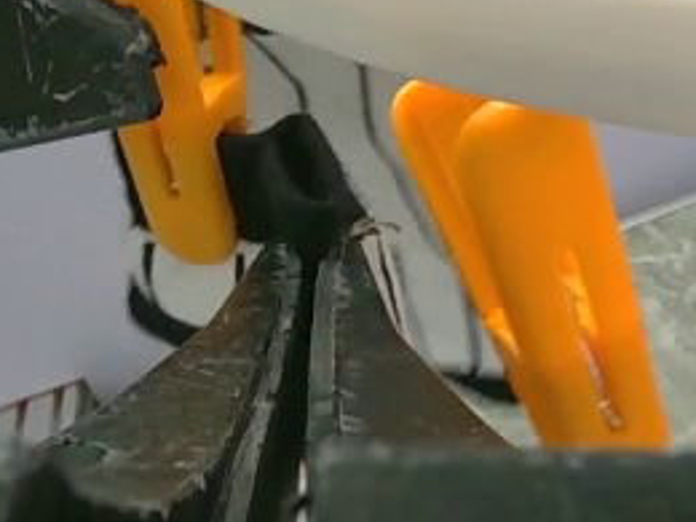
Operator: Is the spot at pixel (301, 215) nearer the camera than the spot at pixel (349, 338) is? Return JSON.
Robot: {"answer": false}
Operator: From the camera, how far is the spot at pixel (523, 46)? Use inches. Return JSON.
Robot: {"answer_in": 3.6}
Operator: Estimate the distance between the camera and the spot at pixel (322, 368). Use inches. Return JSON.
Robot: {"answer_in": 3.9}
Operator: What's the camera's distance to the spot at pixel (683, 116)? Use inches. Return JSON.
Robot: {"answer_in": 3.5}
Operator: Determine the distance from the spot at pixel (301, 215) to the spot at pixel (322, 368). Use inches. Return JSON.
Robot: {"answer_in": 1.7}
Operator: What's the depth to the spot at pixel (89, 453)? Use inches. Return JSON.
Robot: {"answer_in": 3.0}
Operator: How far from the spot at pixel (89, 453) is the spot at pixel (349, 338)? Use inches. Return JSON.
Robot: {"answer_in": 1.4}
Operator: What's the z-distance of the spot at pixel (239, 212) from the camera? Use inches. Return JSON.
Robot: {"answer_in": 6.0}
